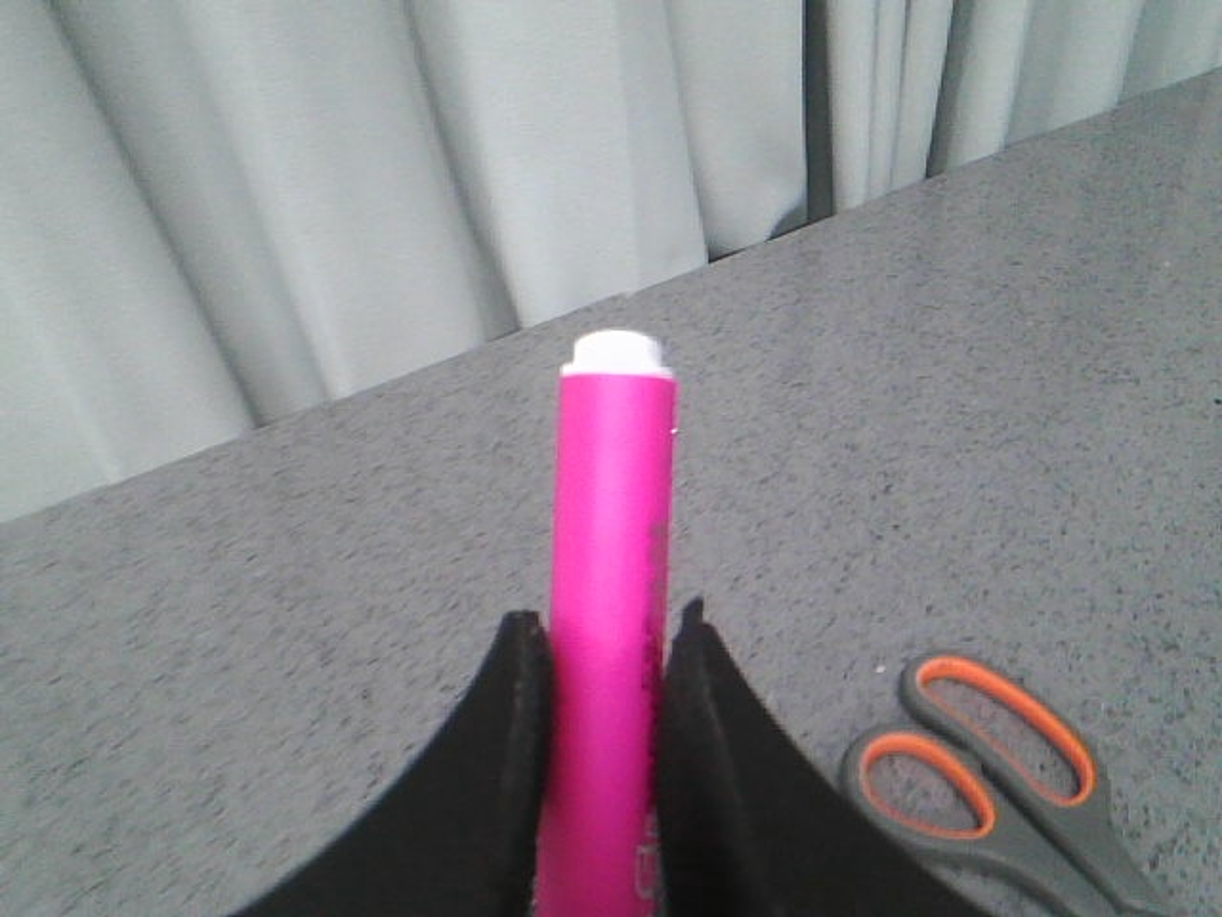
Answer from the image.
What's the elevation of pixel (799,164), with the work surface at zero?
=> Around 24 mm.
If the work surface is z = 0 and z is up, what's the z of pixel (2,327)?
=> Around 92 mm.
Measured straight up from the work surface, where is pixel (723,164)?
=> Around 43 mm.
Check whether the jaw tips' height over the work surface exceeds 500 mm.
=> No.
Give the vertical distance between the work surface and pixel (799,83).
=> Around 80 mm.
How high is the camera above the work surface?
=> Around 303 mm.
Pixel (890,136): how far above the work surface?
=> Around 36 mm.
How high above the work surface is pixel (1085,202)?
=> Around 0 mm.
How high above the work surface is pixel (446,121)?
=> Around 117 mm.
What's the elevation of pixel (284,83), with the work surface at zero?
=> Around 162 mm.
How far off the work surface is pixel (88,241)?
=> Around 123 mm.
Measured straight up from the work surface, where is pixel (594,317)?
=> Around 0 mm.
